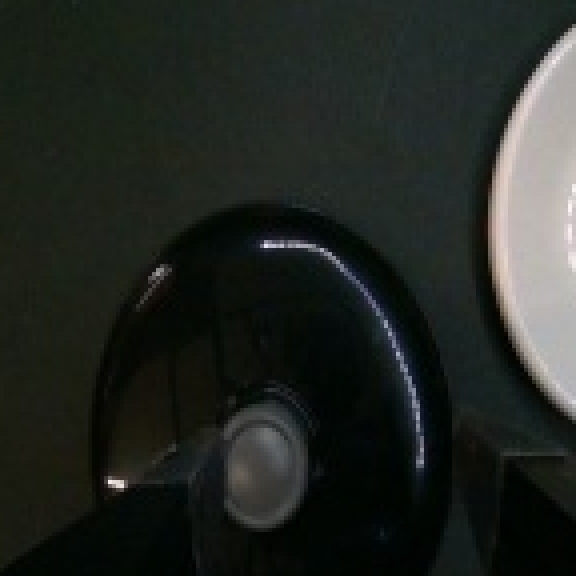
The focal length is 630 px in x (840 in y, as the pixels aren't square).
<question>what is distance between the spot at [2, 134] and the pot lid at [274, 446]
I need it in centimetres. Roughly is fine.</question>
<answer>The distance from the spot at [2, 134] to the pot lid at [274, 446] is 12 centimetres.</answer>
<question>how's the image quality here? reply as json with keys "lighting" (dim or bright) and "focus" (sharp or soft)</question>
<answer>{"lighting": "dim", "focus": "soft"}</answer>
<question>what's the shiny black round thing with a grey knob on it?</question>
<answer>it looks like a pot lid.</answer>
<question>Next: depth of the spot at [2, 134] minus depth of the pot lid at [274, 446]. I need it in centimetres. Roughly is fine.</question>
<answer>Depth-wise, the spot at [2, 134] exceeds the pot lid at [274, 446] by 5 centimetres.</answer>
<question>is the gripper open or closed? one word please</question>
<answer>open</answer>
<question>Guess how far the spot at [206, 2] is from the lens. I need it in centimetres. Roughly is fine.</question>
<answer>The distance from the camera to the spot at [206, 2] is 21 centimetres.</answer>
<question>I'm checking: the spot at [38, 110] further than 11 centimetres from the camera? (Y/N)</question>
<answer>Y</answer>
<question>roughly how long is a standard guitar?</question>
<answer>about 1 metre</answer>
